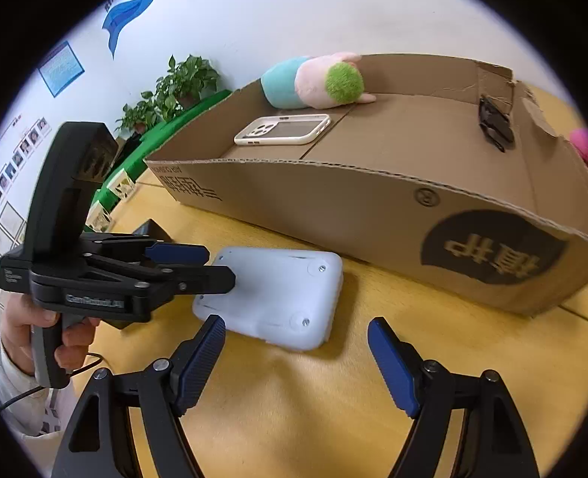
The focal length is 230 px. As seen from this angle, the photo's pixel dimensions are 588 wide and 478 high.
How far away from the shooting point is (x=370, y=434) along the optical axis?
8.6 cm

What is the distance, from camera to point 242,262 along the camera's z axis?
163 millimetres

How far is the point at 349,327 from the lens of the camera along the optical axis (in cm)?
13.2

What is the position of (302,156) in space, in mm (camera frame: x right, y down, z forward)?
(10, -97, 258)

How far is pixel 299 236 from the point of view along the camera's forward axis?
17.9cm

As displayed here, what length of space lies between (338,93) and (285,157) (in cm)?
12.8

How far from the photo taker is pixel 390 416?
89 millimetres

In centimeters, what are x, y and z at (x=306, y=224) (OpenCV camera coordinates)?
(0.9, -0.9, 15.3)

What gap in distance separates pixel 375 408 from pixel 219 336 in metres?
0.094

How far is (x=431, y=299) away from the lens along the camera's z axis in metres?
0.122

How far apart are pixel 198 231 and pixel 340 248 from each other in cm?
17.6

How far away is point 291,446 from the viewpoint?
0.308 feet

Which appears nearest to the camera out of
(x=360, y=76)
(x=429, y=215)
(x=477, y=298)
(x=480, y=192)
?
(x=429, y=215)

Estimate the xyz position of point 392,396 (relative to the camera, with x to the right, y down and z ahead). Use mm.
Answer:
(40, 63, 70)

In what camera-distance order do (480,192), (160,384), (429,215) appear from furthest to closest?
1. (480,192)
2. (429,215)
3. (160,384)

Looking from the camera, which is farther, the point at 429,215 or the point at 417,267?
the point at 417,267

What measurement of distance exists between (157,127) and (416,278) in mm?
1809

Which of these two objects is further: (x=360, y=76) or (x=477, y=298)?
(x=360, y=76)

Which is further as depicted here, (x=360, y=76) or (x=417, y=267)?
(x=360, y=76)

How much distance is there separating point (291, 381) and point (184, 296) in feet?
0.436

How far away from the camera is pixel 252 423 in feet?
0.361

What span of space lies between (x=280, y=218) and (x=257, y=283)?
2.00 inches

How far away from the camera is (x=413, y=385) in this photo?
6.0 centimetres
